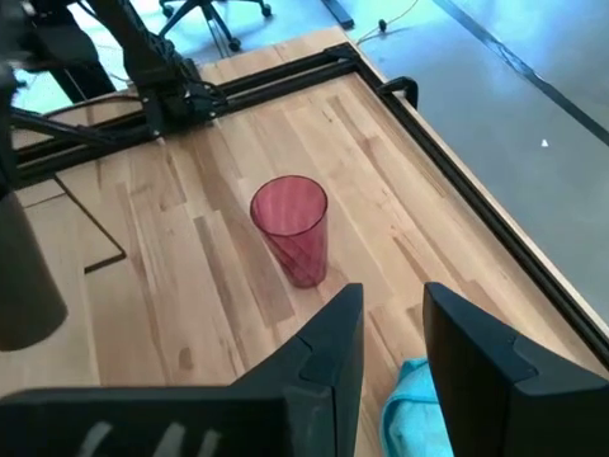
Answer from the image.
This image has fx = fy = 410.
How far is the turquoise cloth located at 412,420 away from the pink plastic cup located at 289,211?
28.6 cm

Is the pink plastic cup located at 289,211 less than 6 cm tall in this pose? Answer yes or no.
no

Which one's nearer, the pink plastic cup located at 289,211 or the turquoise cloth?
the turquoise cloth

